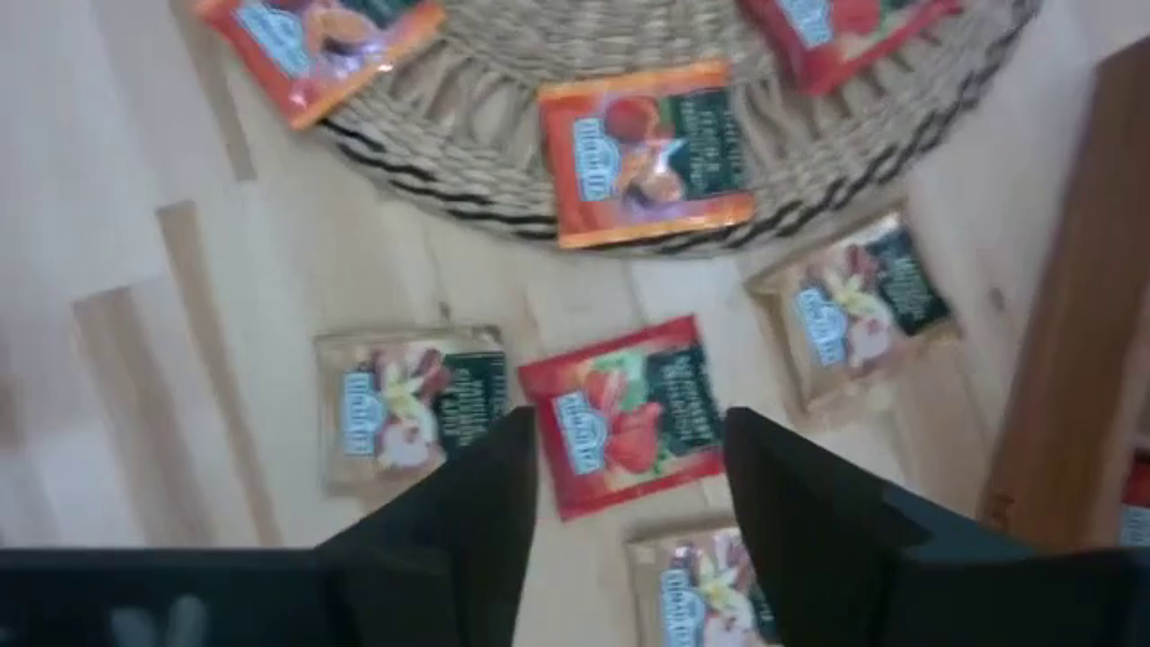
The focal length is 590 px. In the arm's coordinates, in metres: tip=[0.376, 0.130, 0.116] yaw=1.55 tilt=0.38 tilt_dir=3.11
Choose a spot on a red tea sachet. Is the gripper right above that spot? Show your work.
Red tea sachet: pixel (619, 417)
Going straight down, the gripper lands at: (601, 378)
Gap right in the picture: about 0.007 m
Gap up in the picture: about -0.016 m
Picture right, in the arm's axes = (cos(yaw), sin(yaw)) = (cos(1.55), sin(1.55)) = (0.021, 1.000)
Picture up, in the arm's axes = (-sin(yaw), cos(yaw)) = (-1.000, 0.021)
Move = gap right * picture right + gap up * picture up = 0.007 * (0.021, 1.000) + (-0.016) * (-1.000, 0.021) = (0.016, 0.007) m
New position = tip + move = (0.376, 0.130) + (0.016, 0.007) = (0.392, 0.137) m
Distance to move = sqrt(0.016^2 + 0.007^2) = 0.017 m
Lined up (within 0.02 m)? 0.017 < 0.02, so yes
